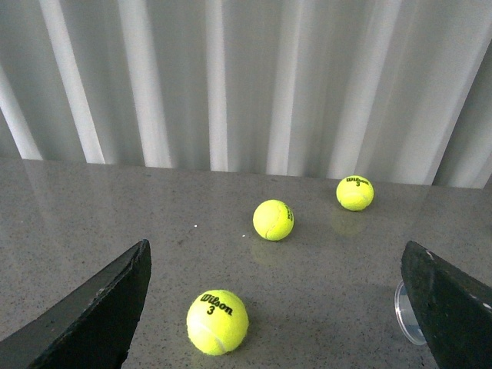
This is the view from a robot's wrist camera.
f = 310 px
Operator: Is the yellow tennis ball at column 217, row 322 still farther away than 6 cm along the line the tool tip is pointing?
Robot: Yes
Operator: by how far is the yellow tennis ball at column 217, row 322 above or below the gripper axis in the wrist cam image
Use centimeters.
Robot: Down by 21.4 cm
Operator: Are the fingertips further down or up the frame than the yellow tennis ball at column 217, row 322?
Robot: Up
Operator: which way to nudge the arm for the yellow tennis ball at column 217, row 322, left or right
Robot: Left
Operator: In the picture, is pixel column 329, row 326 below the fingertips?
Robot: Yes
